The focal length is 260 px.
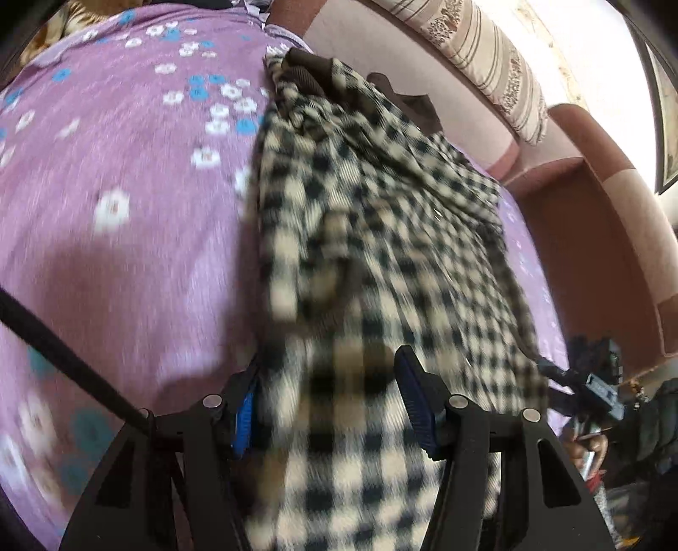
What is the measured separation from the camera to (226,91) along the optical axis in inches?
7.07

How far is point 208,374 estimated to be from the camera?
0.332 ft

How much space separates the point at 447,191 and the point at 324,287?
22.6 centimetres

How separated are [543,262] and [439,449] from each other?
883 mm

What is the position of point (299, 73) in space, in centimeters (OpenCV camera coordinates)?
(-3.6, -20.4, 19.2)

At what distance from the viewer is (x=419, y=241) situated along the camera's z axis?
0.685 ft

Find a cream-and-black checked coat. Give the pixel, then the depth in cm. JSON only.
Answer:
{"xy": [382, 233], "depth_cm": 18.7}

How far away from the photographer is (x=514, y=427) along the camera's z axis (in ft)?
0.202

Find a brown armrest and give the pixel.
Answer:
[592,212]

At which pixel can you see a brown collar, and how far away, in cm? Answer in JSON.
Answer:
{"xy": [415, 106], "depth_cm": 39.4}

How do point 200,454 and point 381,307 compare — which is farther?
point 381,307

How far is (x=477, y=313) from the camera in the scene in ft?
0.795

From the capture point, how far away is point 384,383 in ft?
0.380

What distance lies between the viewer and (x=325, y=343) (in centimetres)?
12.3

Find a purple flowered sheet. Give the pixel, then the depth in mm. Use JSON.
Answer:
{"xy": [126, 212], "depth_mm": 102}

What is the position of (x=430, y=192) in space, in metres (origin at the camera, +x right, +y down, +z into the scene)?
(0.108, -0.106, 0.276)

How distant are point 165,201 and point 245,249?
0.057 meters

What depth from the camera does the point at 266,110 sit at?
0.650ft

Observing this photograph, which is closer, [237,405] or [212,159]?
[237,405]

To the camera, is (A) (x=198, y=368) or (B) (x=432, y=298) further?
(B) (x=432, y=298)

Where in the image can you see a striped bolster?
[488, 62]

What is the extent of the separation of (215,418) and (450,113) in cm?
70.5
